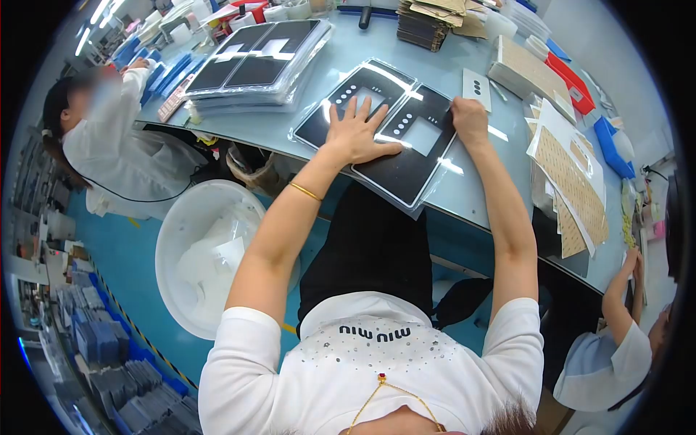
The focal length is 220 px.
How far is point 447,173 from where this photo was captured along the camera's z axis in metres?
0.366

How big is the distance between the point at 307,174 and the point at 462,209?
27.0 centimetres

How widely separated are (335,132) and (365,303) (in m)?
0.320

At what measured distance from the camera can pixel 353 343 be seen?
250mm

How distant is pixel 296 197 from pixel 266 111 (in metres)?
0.235

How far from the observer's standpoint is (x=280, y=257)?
29.6cm

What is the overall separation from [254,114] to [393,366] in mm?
512

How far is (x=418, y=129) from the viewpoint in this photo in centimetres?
38.8

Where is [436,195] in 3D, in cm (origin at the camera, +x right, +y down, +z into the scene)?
(16.2, -5.4, 36.1)

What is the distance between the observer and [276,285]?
271mm

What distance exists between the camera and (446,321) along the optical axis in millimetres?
736

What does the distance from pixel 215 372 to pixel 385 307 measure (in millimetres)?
319

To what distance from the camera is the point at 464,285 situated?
785 mm

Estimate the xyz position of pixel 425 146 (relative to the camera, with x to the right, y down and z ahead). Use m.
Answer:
(0.154, -0.147, 0.376)

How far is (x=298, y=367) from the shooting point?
202mm

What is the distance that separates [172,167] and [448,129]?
976 mm

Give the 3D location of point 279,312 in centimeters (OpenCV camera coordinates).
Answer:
(-8.0, 10.8, 25.9)

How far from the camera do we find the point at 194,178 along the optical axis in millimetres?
685
